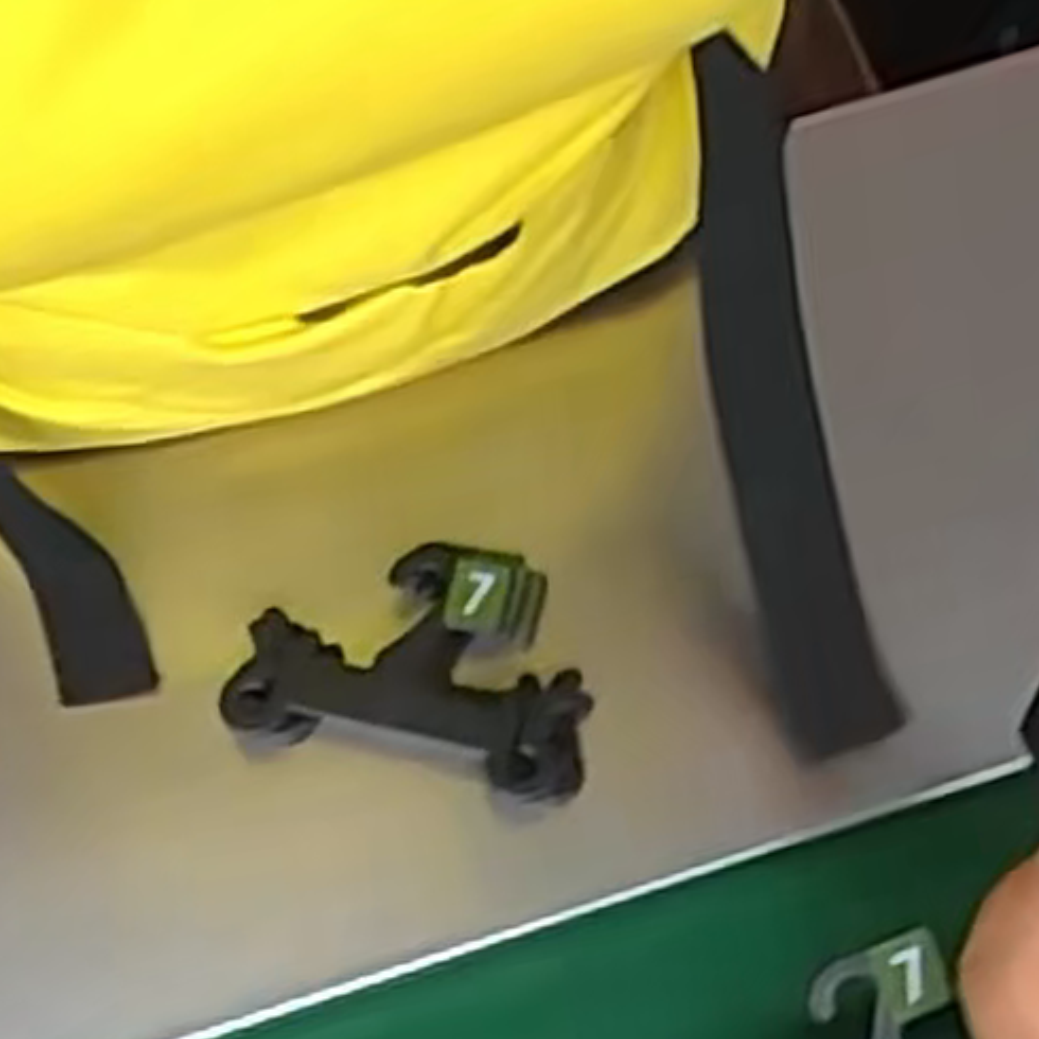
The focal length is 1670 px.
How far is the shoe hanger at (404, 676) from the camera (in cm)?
52.5
